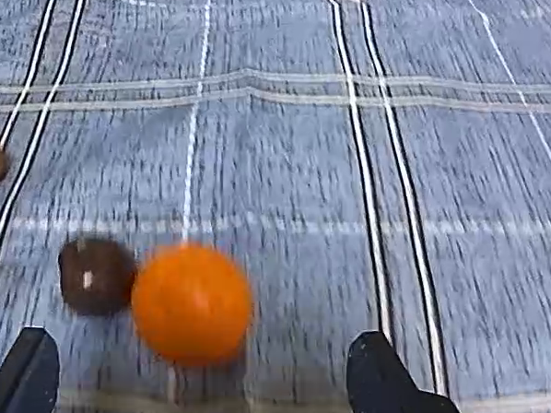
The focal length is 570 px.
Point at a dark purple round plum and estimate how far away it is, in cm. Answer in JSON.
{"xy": [97, 275], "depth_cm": 17.0}
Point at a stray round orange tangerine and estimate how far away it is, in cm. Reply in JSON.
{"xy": [191, 304], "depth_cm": 14.9}
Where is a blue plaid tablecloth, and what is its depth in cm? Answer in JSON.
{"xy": [486, 201], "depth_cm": 19.6}
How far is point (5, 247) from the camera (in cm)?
20.3
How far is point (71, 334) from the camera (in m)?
0.176
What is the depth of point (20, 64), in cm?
27.6
